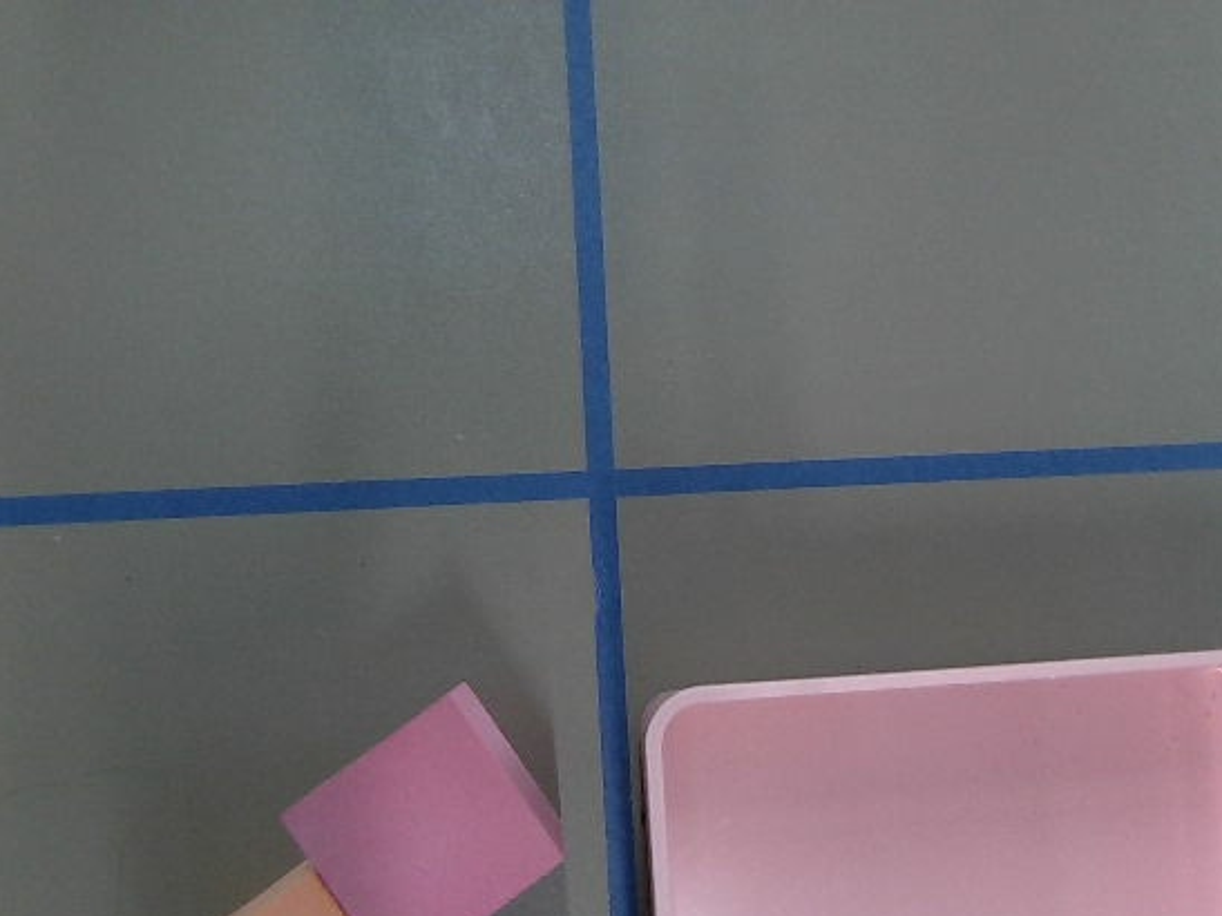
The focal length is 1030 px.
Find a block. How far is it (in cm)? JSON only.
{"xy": [434, 827], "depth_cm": 31.7}
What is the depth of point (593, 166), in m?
0.400
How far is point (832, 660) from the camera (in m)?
0.399
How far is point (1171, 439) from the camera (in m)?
0.423
